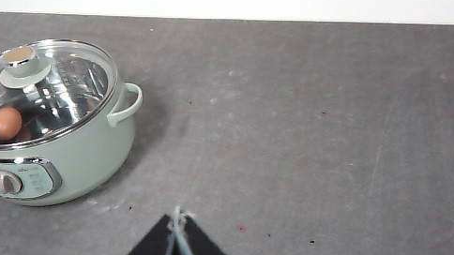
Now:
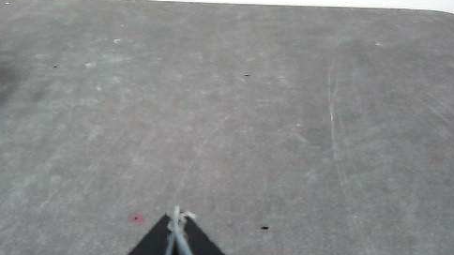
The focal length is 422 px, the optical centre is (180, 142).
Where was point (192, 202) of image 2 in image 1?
[272, 221]
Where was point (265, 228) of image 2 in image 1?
[312, 242]
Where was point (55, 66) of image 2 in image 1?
[191, 102]
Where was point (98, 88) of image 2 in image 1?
[219, 125]
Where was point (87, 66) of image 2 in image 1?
[211, 102]
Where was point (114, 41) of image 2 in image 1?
[229, 74]
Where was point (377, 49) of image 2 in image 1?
[439, 83]
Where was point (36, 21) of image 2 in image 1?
[173, 51]
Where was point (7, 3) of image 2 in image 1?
[151, 29]
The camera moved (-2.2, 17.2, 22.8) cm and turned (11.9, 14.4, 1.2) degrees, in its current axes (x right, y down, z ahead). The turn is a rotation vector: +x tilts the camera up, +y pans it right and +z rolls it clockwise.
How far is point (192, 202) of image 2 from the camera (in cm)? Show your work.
In image 1: (272, 221)
Lens distortion: small
Corrected for the turn = (272, 221) rotated by (-11.9, -14.4, -1.2) degrees = (169, 313)
Disparity in y = 313 - 202 = 111 px
Pixels from centre = 313 - 142 = 171 px
Depth = (focal length * move down - pixels from centre * move ahead) / disparity = (422 * 17.2 - 171 * 22.8) / 111 = (7258.4 - 3898.8) / 111 = 3359.6 / 111 = 30.3 cm
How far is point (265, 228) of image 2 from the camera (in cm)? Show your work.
In image 1: (312, 242)
Lens distortion: small
Corrected for the turn = (312, 242) rotated by (-11.9, -14.4, -1.2) degrees = (210, 332)
Disparity in y = 332 - 228 = 104 px
Pixels from centre = 332 - 142 = 190 px
Depth = (focal length * move down - pixels from centre * move ahead) / disparity = (422 * 17.2 - 190 * 22.8) / 104 = (7258.4 - 4332) / 104 = 2926.4 / 104 = 28.1 cm
